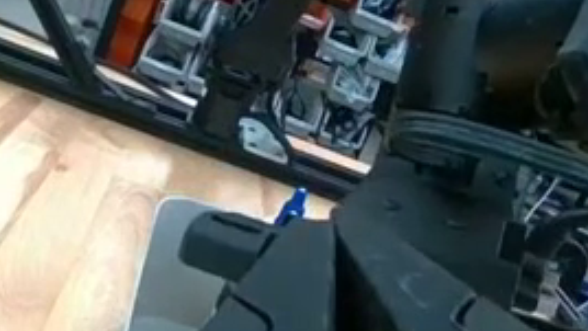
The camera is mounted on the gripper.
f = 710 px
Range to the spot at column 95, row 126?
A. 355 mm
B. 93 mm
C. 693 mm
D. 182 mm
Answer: C
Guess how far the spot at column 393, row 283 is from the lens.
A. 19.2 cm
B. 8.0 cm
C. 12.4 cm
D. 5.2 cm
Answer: B
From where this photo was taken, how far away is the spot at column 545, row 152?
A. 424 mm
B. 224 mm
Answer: B
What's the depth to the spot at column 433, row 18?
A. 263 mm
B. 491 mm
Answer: A
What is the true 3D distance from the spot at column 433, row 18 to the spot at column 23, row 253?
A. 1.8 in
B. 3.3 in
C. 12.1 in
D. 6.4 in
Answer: C
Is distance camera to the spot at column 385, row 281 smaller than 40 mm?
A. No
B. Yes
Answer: A
